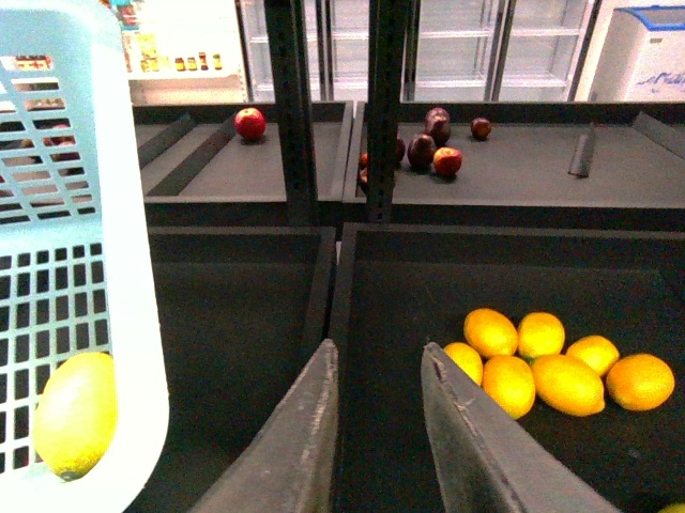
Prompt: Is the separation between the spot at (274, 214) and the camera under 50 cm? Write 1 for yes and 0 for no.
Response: 0

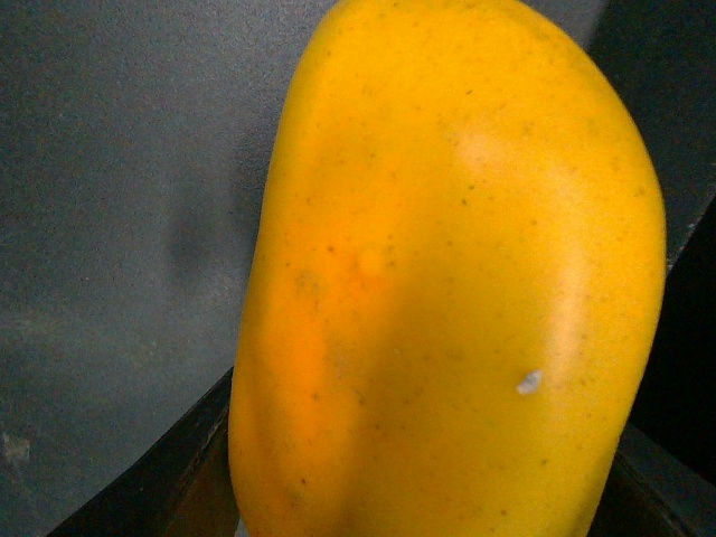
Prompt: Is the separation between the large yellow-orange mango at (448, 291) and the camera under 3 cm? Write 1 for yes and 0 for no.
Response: 0

